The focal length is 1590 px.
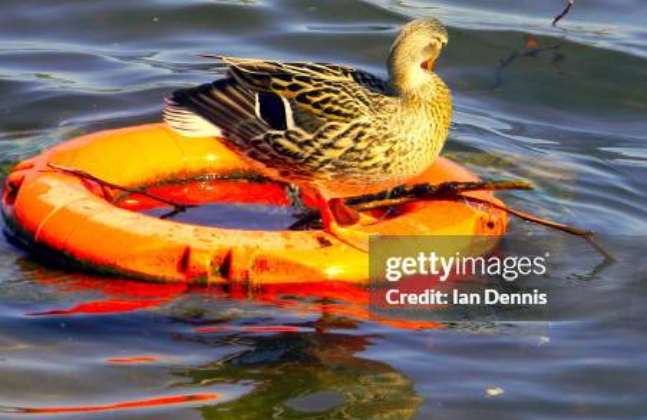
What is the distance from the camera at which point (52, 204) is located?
22.9 feet

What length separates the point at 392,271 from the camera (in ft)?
22.4

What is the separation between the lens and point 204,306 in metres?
6.62

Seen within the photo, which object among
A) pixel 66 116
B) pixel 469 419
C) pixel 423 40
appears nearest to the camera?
pixel 469 419

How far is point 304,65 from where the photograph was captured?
23.7 feet

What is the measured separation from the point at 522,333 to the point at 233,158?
2.07 metres

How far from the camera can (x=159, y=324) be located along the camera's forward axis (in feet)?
21.3

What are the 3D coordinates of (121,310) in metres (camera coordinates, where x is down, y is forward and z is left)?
(0.42, 6.57, 0.84)

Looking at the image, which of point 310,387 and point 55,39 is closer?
point 310,387

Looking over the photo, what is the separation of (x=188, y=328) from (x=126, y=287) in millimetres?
422

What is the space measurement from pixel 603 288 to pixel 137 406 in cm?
238

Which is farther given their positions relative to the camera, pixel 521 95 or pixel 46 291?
pixel 521 95

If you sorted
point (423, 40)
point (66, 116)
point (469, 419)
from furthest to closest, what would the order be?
point (66, 116)
point (423, 40)
point (469, 419)

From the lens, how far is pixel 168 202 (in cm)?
761

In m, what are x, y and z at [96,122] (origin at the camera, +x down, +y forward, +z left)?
(-0.50, 9.08, 1.30)

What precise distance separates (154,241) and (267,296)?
21.0 inches

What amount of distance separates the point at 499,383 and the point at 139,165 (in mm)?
2373

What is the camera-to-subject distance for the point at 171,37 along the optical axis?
1060 centimetres

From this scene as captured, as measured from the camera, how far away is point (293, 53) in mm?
10310

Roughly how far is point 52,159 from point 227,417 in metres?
2.15

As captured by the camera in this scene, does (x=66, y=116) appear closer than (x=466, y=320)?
No

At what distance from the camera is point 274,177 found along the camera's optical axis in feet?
24.2

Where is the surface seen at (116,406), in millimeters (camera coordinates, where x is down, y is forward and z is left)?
(724, 5846, 761)
